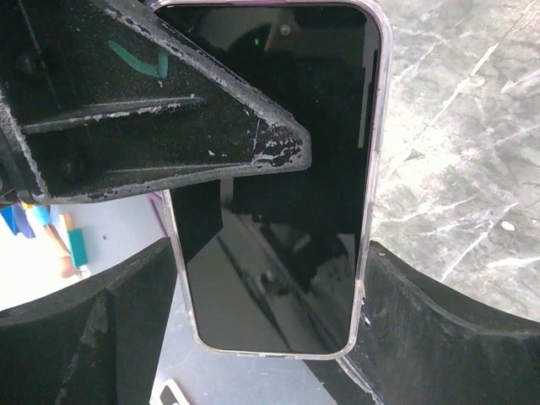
Of the spot at <369, 45> and the spot at <450, 229>, which lies nearer to the camera?
the spot at <369, 45>
Of the spot at <315, 294> and the spot at <29, 194>, which lies nearer to the camera?
the spot at <29, 194>
Of the spot at <359, 301> and the spot at <55, 109>, which lies nearer to the camera?
the spot at <55, 109>
